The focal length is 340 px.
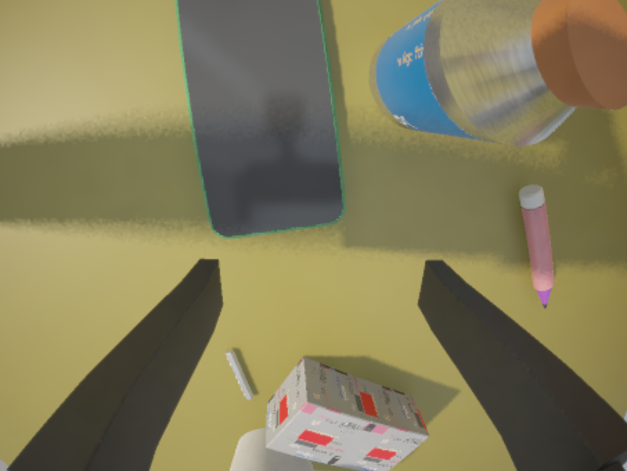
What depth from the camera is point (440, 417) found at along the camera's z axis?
10.17 inches

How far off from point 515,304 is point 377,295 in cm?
11.4

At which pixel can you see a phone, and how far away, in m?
[260, 92], 0.157 m

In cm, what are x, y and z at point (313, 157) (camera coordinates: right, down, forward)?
(0.0, -3.9, 17.0)

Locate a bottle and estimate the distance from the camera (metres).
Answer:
[507, 61], 0.069 metres

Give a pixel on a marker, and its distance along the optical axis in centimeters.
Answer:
(537, 240), 19.1 centimeters

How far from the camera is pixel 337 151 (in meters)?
0.170

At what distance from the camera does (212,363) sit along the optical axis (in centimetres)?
21.8

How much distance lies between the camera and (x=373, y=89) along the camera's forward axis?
163 millimetres

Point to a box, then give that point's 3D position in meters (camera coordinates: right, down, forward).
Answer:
(342, 420), at (0.018, 0.112, 0.187)

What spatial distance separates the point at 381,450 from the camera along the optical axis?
0.665 feet

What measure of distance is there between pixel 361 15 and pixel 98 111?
0.505ft

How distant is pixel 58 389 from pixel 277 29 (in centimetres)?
32.4

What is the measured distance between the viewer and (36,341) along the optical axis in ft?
0.672

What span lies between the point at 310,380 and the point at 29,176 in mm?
222

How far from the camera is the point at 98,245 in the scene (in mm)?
184

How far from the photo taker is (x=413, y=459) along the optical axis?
278mm

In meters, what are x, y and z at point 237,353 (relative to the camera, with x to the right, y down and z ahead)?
(-0.050, 0.079, 0.216)
